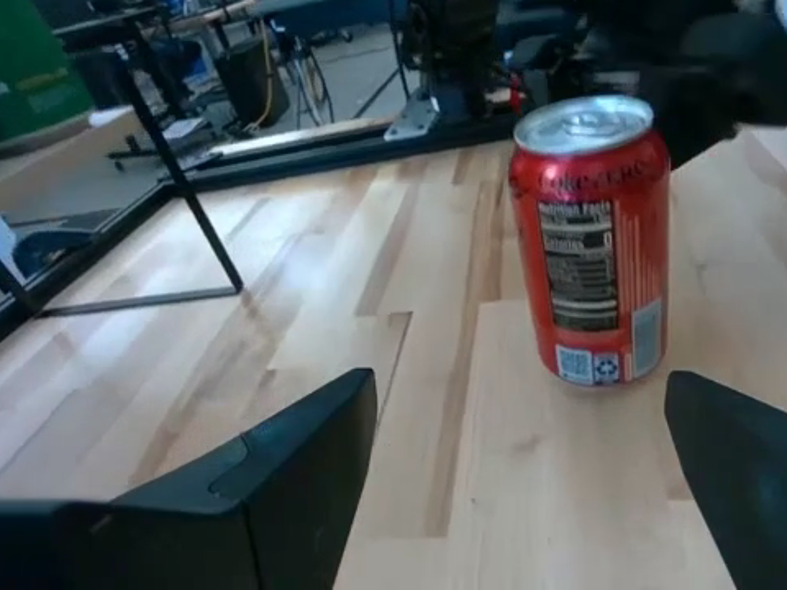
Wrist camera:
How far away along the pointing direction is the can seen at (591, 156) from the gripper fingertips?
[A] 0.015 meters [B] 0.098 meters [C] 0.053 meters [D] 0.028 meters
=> B
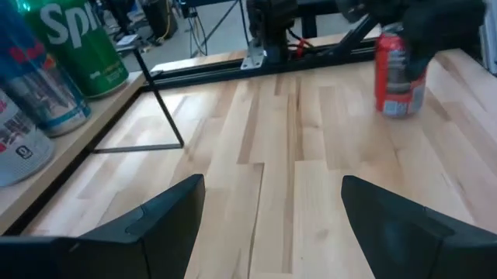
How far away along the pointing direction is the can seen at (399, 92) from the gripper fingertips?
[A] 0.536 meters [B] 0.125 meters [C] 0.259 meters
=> C
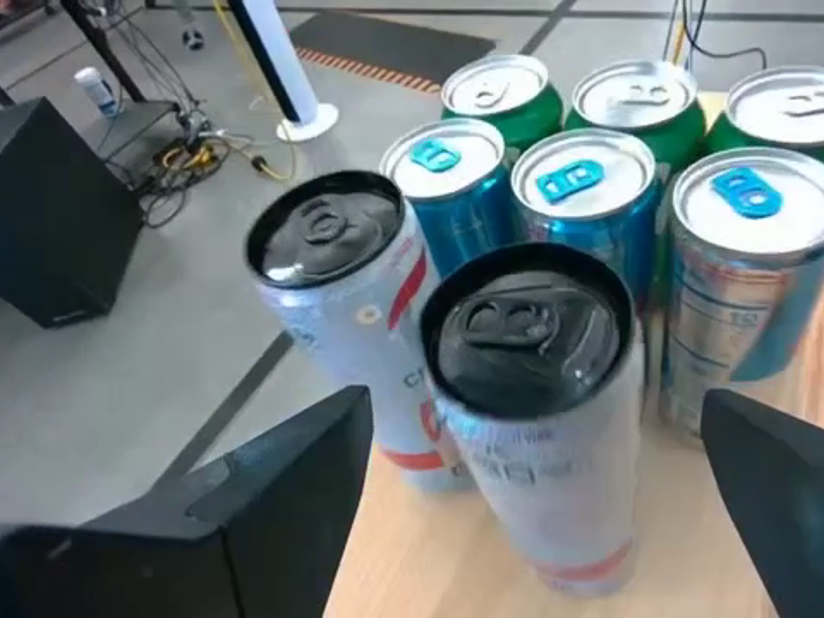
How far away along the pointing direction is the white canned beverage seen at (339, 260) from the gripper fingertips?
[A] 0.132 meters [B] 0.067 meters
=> B
